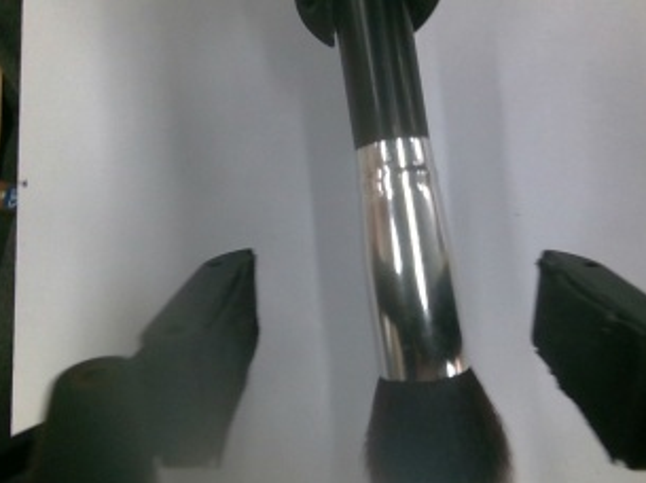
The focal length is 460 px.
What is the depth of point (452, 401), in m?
0.091
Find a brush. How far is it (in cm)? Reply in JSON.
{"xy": [435, 441], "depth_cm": 8.8}
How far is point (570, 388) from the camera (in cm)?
8.5
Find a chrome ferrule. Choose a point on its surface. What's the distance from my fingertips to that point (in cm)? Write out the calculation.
Where the fingertips would meet: at (391, 278), depth: about 11.2 cm
Chrome ferrule: at (409, 276), depth: about 9.4 cm
Ahead = object depth - fingertip depth = 9.4 - 11.2 = -1.8 cm
Right of the fingertips: about 0.2 cm
Down from the fingertips: about -0.1 cm
Total distance = sqrt(ahead^2 + right^2 + down^2) = sqrt((-1.8)^2 + 0.2^2 + (-0.1)^2) = 1.8 cm
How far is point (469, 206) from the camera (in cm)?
15.5
